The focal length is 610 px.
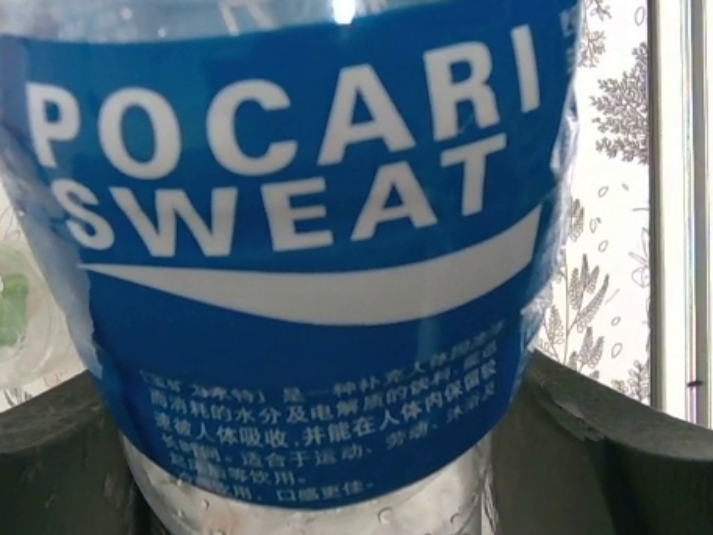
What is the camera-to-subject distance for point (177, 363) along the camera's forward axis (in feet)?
0.206

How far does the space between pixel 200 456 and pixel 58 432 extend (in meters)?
0.020

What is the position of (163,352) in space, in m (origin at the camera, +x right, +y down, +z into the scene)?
(-0.020, 0.009, 0.062)

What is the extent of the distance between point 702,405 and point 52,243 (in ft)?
0.965

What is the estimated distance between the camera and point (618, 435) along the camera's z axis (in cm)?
7.5

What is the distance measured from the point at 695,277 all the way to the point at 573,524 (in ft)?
0.775

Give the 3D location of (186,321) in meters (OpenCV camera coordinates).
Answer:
(-0.017, 0.005, 0.060)

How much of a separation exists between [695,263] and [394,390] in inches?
10.13

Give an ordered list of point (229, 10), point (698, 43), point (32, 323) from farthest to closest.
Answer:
point (698, 43), point (32, 323), point (229, 10)

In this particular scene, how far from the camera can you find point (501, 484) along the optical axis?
0.369 feet

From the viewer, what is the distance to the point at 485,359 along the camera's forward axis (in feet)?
0.239

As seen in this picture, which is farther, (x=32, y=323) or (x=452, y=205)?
(x=32, y=323)

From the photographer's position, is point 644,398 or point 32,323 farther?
point 644,398

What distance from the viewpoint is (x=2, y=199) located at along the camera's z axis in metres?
0.355

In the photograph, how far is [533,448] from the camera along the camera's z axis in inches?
3.66

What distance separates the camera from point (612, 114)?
0.280 metres

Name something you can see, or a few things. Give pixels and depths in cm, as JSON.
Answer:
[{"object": "blue-label bottle", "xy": [293, 227], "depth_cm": 5.5}]

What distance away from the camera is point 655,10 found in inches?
10.79
